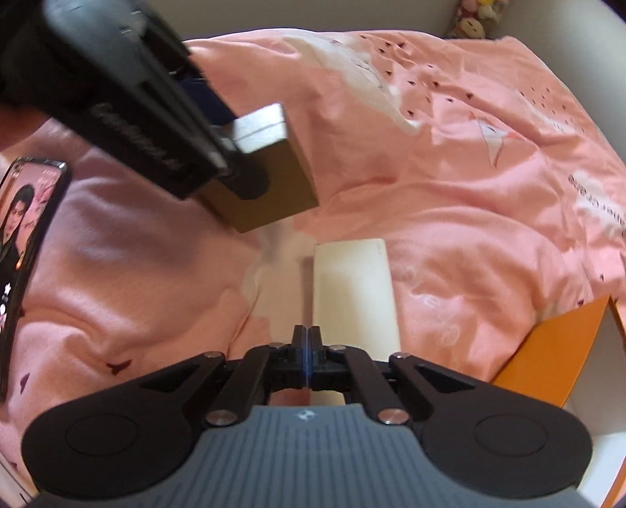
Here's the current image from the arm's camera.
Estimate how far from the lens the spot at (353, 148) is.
~0.265 m

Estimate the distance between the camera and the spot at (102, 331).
~0.112 m

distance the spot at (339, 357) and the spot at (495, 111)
~0.527 m

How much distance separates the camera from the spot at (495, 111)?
~0.389 m

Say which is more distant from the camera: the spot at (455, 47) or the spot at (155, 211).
the spot at (455, 47)

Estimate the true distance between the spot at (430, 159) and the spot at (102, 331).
~0.357 m

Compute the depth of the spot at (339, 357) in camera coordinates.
~0.097 m

